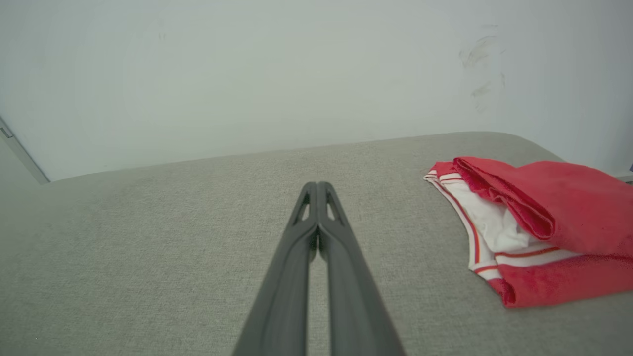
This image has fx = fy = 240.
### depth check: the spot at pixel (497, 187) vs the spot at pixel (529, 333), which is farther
spot at pixel (497, 187)

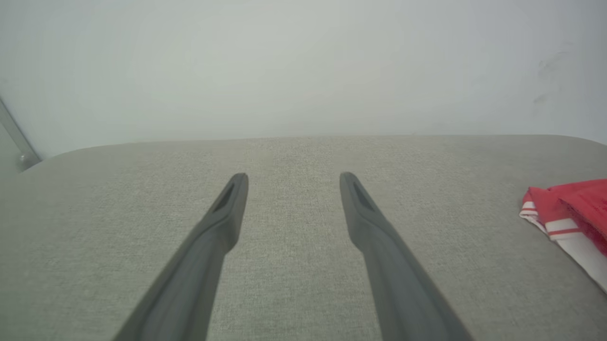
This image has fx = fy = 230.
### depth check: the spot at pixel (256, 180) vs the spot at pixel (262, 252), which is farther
spot at pixel (256, 180)

